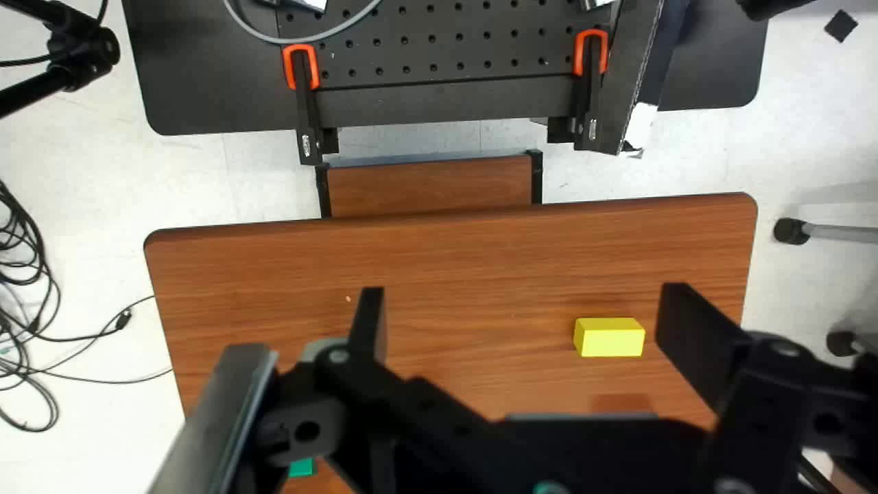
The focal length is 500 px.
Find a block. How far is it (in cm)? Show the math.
Location: (608, 337)
Endpoints: (573, 337), (644, 337)
Size in the image = 644 − 573 = 71 px
True size ≈ 6.8 cm
Distance = focal length × true size ÷ size in the image = 500 × 6.8 ÷ 71 = 47.9 cm
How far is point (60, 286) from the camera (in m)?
1.316
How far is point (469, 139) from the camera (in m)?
1.232
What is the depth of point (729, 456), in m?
0.075
